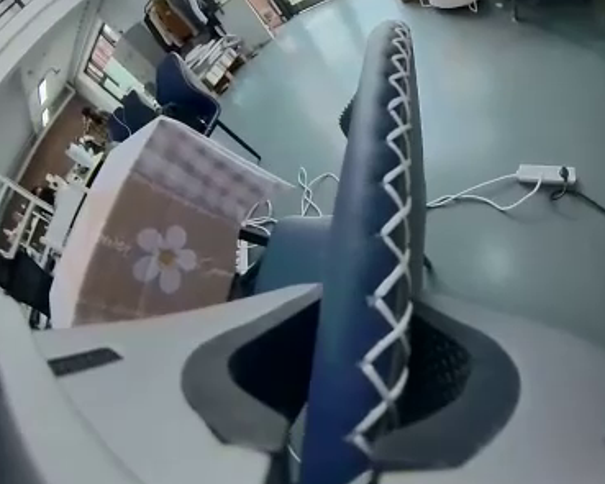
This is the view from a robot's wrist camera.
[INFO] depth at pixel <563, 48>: 54.0 cm.
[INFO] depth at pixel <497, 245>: 67.0 cm.
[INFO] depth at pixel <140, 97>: 207.1 cm.
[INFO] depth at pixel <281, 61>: 217.3 cm.
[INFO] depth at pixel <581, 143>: 50.6 cm.
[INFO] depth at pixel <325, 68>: 163.6 cm.
